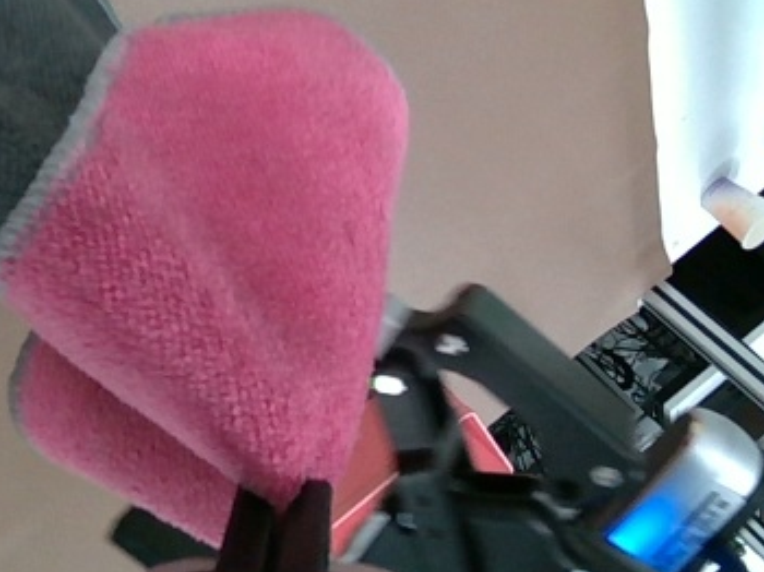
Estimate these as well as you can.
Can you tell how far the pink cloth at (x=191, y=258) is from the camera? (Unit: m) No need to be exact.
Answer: 0.15 m
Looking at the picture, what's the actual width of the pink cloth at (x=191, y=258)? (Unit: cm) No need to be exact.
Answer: 7 cm
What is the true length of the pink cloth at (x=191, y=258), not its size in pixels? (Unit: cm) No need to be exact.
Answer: 10 cm
